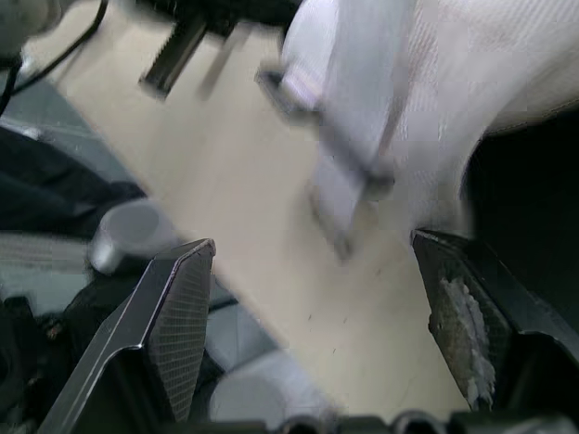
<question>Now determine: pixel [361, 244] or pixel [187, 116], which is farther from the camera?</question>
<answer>Pixel [187, 116].</answer>
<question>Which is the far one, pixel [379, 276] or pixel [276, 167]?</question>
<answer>Pixel [276, 167].</answer>
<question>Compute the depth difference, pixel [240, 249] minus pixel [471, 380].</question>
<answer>Around 4 inches.</answer>
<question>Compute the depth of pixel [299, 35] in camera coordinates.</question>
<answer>Around 5 inches.</answer>
